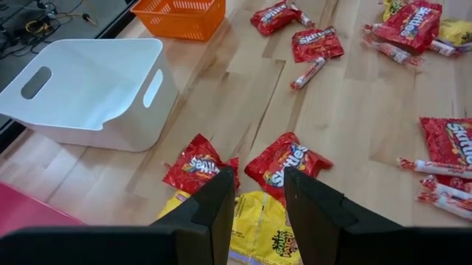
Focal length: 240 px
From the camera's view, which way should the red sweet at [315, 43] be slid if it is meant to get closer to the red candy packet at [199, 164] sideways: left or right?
left

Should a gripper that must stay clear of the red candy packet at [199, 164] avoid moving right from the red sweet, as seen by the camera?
no

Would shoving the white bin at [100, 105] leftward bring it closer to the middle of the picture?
no

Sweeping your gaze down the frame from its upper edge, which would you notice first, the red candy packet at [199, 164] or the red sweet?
the red sweet

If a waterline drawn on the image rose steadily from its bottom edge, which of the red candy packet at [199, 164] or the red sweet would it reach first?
the red candy packet

